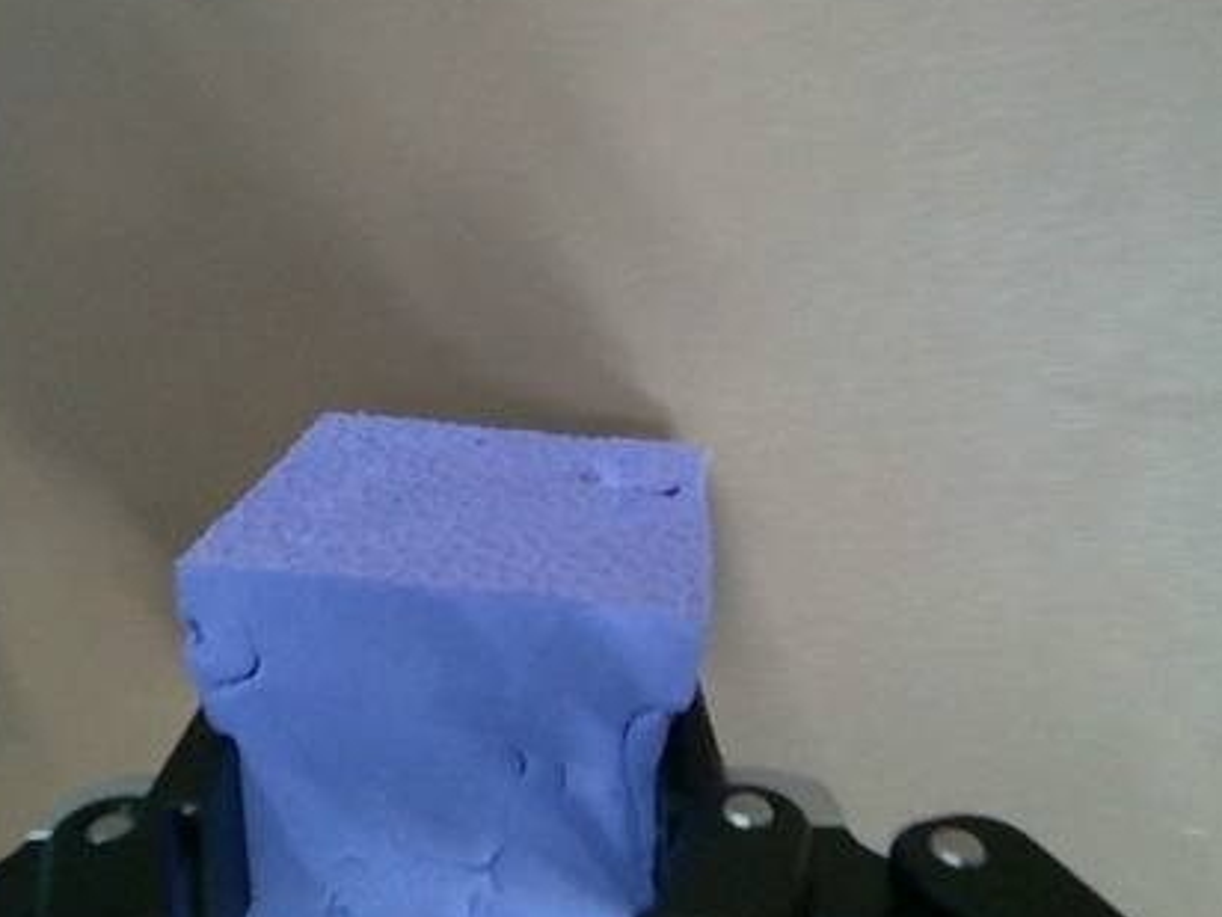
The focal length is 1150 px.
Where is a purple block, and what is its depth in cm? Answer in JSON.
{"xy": [446, 621], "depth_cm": 12.4}
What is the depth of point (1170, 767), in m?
0.19
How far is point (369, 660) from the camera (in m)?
0.13
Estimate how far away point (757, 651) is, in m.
0.19
